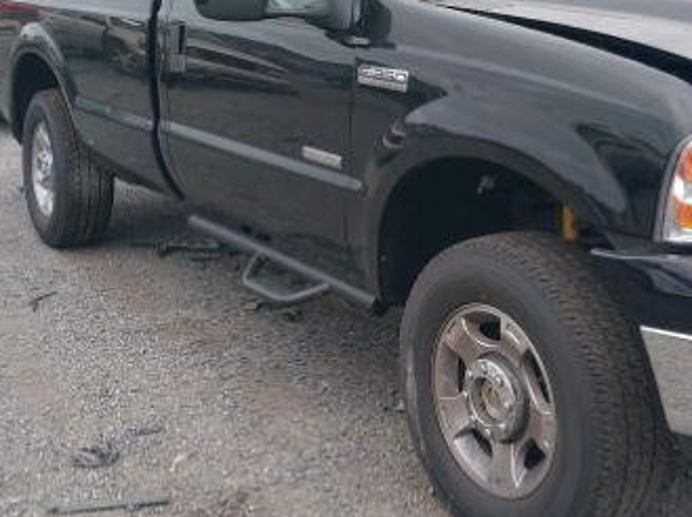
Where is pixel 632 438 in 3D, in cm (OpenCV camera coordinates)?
(68, 43, 268)

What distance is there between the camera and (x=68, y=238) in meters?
5.96

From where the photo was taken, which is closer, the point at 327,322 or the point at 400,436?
the point at 400,436

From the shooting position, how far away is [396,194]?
333cm

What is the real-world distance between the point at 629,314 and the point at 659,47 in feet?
2.08

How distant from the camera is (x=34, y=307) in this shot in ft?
17.0

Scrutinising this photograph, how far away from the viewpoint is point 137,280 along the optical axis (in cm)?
555

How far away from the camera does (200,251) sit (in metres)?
5.95

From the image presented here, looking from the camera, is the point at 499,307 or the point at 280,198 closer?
the point at 499,307

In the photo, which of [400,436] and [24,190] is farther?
[24,190]

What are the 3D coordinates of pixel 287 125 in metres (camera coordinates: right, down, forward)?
(-0.20, -0.45, 3.79)

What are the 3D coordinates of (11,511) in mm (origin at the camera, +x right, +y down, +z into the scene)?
(-958, 725, 3421)

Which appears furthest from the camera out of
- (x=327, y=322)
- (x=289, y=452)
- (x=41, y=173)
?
(x=41, y=173)

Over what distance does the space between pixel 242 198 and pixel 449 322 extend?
4.31ft

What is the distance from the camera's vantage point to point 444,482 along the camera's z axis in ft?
10.6

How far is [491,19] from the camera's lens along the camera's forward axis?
9.87 ft

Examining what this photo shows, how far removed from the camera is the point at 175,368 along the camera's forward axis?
4.45 metres

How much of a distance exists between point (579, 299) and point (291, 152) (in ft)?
4.55

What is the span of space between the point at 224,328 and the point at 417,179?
1831 mm

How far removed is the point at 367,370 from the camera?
4.38 m

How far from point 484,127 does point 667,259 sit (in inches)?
25.3

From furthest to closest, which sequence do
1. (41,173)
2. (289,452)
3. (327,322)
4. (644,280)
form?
(41,173) → (327,322) → (289,452) → (644,280)

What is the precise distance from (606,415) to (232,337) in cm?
237
